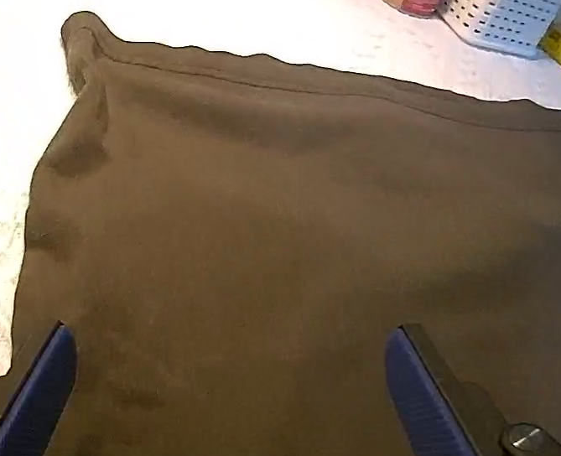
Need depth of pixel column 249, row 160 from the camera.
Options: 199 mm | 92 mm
199 mm
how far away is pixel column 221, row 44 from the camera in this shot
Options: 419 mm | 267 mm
267 mm
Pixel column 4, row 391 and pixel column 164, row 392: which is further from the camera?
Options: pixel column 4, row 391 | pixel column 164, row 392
pixel column 164, row 392
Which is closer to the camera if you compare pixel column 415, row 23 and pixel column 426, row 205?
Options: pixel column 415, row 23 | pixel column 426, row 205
pixel column 426, row 205
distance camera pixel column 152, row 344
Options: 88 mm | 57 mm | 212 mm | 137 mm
137 mm
